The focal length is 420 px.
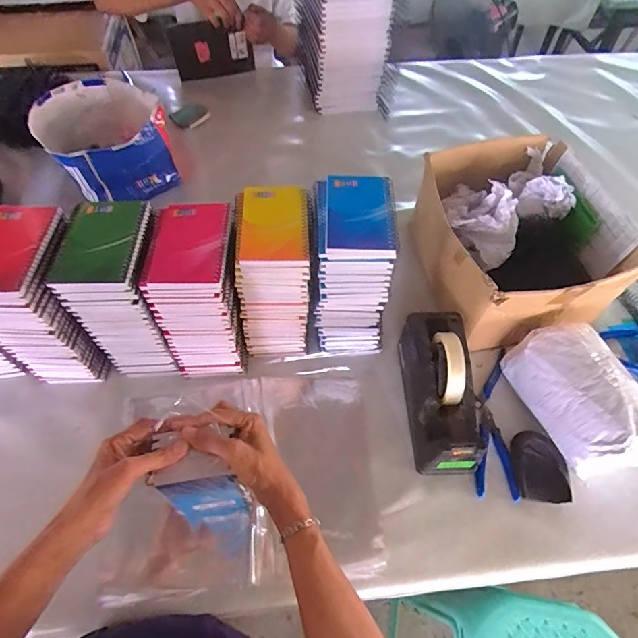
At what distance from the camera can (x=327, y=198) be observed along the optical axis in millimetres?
522

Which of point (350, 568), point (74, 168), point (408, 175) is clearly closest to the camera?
point (350, 568)

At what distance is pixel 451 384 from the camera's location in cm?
53.1

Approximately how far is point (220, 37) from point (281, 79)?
160mm

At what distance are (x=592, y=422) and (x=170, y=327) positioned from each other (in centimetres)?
52.3

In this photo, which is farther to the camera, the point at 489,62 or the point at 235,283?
the point at 489,62

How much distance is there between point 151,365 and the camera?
603mm

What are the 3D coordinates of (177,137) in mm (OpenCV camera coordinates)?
(-283, -363, 846)

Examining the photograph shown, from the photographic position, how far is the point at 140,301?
0.489 meters

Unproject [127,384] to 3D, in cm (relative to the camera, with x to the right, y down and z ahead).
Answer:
(-27.5, 9.3, 60.6)

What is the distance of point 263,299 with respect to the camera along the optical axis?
0.541 m

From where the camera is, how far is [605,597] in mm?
1121

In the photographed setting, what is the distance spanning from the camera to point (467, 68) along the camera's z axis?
1052 millimetres

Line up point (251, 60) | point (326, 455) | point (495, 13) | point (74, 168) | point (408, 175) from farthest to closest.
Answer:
point (495, 13), point (251, 60), point (408, 175), point (74, 168), point (326, 455)

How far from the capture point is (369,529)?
52.2cm

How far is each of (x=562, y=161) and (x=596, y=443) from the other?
442mm

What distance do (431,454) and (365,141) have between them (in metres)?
0.672

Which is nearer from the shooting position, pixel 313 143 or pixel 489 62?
pixel 313 143

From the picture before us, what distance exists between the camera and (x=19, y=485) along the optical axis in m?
0.536

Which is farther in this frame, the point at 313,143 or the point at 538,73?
the point at 538,73

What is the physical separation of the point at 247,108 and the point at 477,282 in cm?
70.0

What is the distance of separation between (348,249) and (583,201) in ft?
1.354

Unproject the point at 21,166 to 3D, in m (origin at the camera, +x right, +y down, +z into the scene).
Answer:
(-0.593, -0.303, 0.841)
